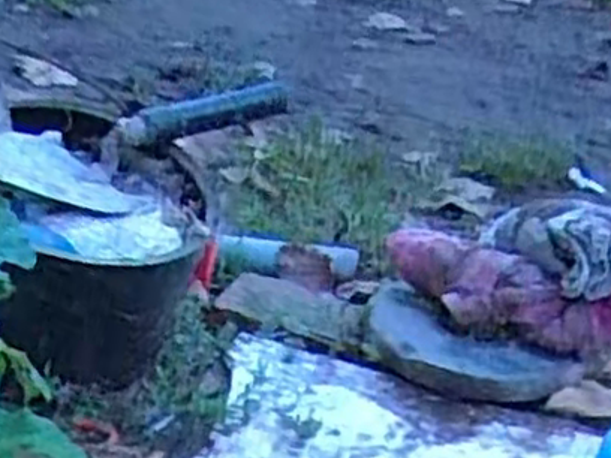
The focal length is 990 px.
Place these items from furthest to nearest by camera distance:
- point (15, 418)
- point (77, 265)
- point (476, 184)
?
point (476, 184) → point (77, 265) → point (15, 418)

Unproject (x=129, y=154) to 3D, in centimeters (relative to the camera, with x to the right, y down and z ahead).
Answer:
(-16.2, -6.8, 90.3)

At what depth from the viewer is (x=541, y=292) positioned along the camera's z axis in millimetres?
935

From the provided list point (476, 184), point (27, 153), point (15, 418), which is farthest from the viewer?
point (476, 184)

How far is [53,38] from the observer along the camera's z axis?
6.387 ft

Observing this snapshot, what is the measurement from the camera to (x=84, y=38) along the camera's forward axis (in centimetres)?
196.7

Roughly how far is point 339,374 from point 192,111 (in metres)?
0.281

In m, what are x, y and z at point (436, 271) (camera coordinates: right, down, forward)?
(0.127, 0.043, 1.000)

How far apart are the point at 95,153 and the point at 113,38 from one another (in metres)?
1.075

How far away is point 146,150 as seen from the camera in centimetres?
90.9

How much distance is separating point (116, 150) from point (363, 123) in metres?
0.839

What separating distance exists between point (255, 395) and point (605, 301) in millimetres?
321

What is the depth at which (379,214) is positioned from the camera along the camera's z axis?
1284mm

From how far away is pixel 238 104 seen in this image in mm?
942

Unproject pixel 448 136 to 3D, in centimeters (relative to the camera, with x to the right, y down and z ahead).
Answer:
(22.7, -14.7, 165.7)

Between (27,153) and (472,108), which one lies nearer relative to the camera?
(27,153)

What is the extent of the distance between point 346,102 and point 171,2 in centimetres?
63.0

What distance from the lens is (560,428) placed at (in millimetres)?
874

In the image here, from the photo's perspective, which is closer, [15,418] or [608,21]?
[15,418]

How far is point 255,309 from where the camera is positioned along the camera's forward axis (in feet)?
3.323

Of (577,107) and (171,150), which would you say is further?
(577,107)

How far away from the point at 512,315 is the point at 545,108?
91.5cm

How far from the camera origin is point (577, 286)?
3.001ft
